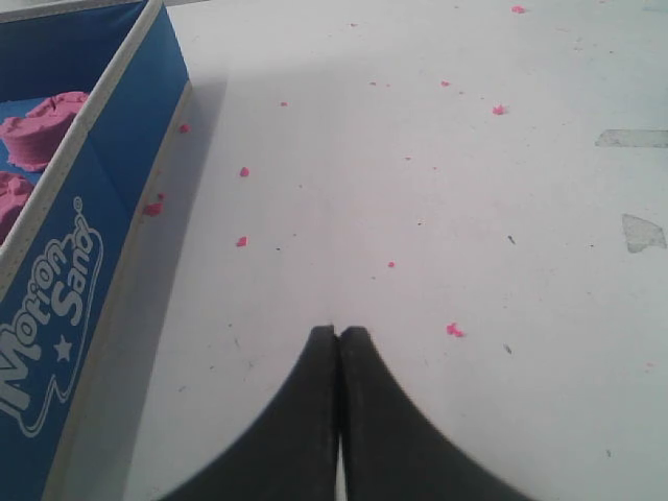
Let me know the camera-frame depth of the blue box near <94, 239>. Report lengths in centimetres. 29.0 centimetres
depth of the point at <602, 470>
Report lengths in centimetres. 21.4 centimetres
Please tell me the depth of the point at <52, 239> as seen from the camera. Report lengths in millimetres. 251 millimetres
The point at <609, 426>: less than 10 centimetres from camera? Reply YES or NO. NO
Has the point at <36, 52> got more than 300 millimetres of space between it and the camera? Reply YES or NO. YES
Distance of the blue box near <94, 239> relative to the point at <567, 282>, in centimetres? 26.2 centimetres
